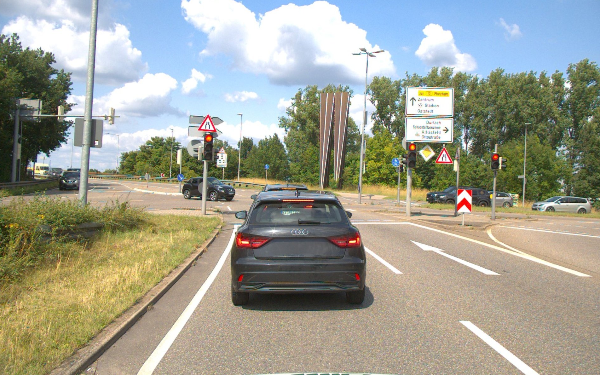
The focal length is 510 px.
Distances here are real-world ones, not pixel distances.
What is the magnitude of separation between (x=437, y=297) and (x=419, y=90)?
60.3ft

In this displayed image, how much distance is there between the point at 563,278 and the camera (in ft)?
28.8

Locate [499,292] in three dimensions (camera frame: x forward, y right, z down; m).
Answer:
(7.44, 2.92, 1.47)

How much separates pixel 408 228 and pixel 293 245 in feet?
39.0

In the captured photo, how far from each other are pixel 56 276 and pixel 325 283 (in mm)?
3620

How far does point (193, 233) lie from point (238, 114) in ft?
159

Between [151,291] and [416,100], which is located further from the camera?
[416,100]

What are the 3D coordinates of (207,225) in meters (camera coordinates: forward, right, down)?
(16.33, -2.95, 1.17)

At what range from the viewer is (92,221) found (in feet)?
35.2

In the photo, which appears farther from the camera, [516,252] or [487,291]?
[516,252]

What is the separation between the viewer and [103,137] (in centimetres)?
1146

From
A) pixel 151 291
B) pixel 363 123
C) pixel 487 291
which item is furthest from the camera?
pixel 363 123

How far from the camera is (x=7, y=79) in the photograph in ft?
136

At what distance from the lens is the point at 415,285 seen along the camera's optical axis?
25.3 ft

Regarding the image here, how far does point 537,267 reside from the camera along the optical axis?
32.2 ft

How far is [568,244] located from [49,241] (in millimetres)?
12952

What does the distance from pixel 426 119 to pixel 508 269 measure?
50.3ft

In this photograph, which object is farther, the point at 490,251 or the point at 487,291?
the point at 490,251

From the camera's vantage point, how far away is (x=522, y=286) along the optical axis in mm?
7882

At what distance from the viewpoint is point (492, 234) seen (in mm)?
15650

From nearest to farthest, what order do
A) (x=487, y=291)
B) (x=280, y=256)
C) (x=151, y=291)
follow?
(x=280, y=256)
(x=151, y=291)
(x=487, y=291)

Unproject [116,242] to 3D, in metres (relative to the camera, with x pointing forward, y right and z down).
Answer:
(10.51, -3.77, 1.08)

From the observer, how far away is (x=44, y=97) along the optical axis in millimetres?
43293
